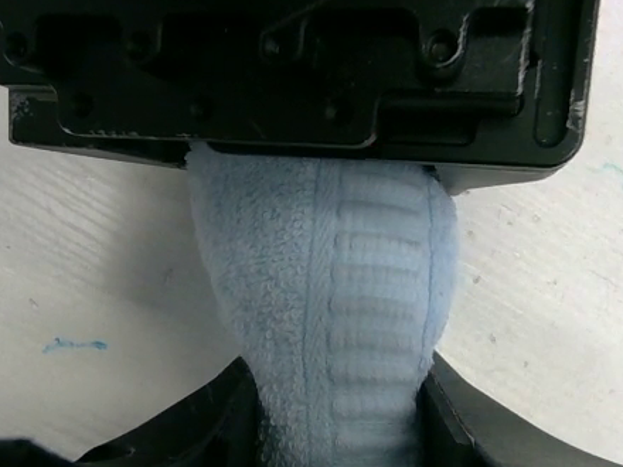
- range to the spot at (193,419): 8.8 centimeters
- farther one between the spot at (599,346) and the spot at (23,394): The spot at (599,346)
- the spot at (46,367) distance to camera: 15.4 centimeters
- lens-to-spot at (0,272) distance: 16.0 centimeters
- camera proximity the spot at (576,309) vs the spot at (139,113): The spot at (139,113)
